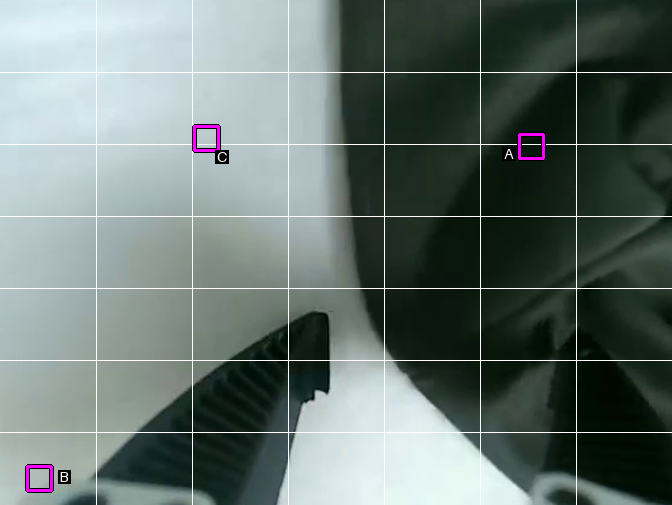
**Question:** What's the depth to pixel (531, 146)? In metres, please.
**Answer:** 0.118

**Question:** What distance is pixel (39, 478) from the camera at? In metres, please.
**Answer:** 0.111

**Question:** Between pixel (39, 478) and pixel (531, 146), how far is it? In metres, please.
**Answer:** 0.122

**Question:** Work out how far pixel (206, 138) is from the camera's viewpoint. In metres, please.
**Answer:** 0.112

